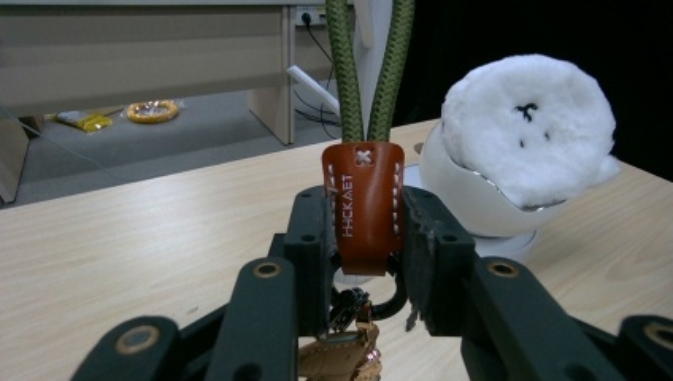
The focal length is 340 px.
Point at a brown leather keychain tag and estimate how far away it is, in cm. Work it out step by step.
Pixel: (362, 164)
Opposite edges: (363, 142), (363, 273)
Size in the image = 273 - 142 = 131 px
Physical size ≈ 3.8 cm
Distance from the camera = focal length × physical size / size in the image = 340 × 3.8 / 131 = 9.9 cm
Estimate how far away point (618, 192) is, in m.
0.435
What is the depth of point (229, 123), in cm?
187.6
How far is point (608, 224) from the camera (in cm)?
37.9
